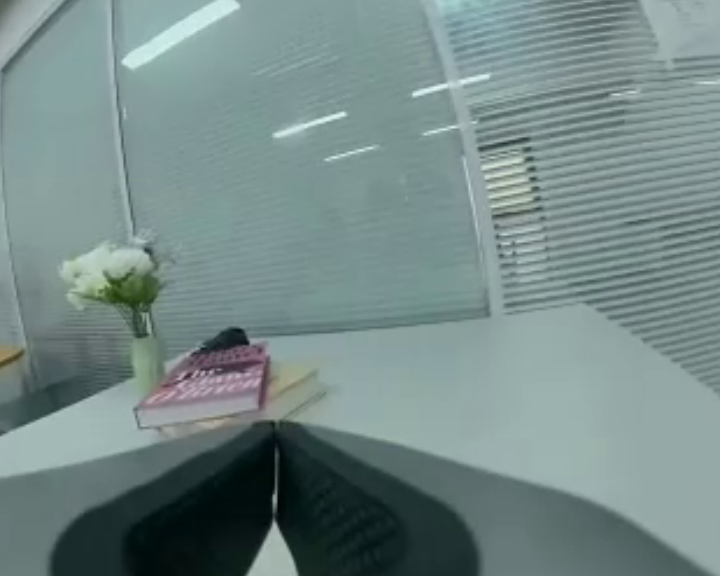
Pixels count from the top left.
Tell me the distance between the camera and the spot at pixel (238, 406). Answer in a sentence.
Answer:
The camera sees the spot at pixel (238, 406) at a depth of 40.0 centimetres.
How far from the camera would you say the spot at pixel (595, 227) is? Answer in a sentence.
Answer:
From the lens, the spot at pixel (595, 227) is about 76.7 centimetres away.
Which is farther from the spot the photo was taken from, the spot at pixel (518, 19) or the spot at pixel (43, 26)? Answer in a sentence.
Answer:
Ranking the spot at pixel (518, 19) and the spot at pixel (43, 26) by depth, the farther comes out as the spot at pixel (43, 26).
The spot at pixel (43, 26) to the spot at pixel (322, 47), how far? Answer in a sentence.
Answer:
The spot at pixel (322, 47) lies at a distance from the spot at pixel (43, 26) of about 166.2 centimetres.
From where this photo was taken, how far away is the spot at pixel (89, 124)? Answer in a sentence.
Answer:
Judging by eye, the spot at pixel (89, 124) is 104.7 centimetres from the camera.
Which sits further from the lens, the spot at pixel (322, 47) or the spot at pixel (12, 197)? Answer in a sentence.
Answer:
In this photo, of the spot at pixel (12, 197) and the spot at pixel (322, 47), the more distant one is the spot at pixel (12, 197).
